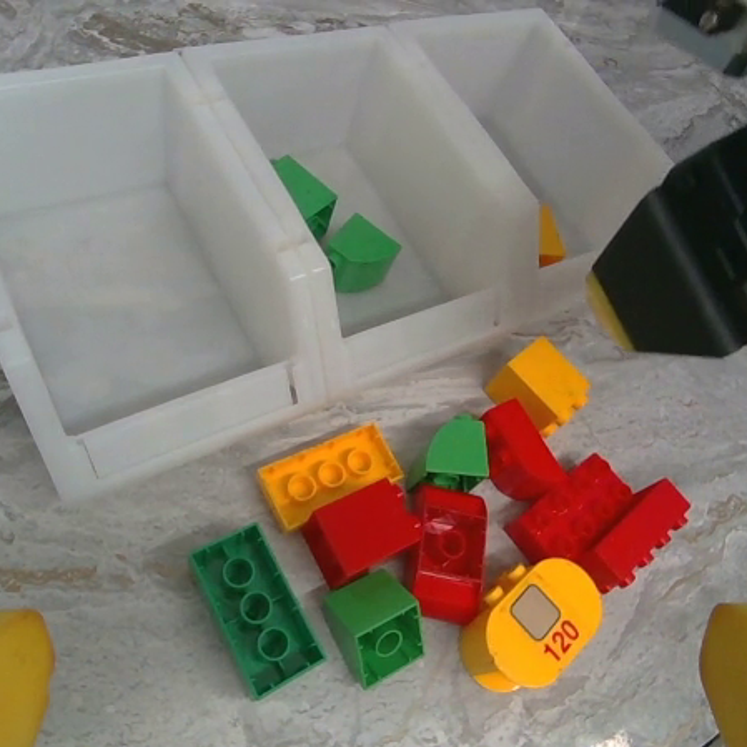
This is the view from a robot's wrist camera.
Query: Where in 3D space is the bricks, relative to the camera? Use the camera axes x forward, y left, z up and give the answer in cm.
Result: 29.9, -4.2, -6.1
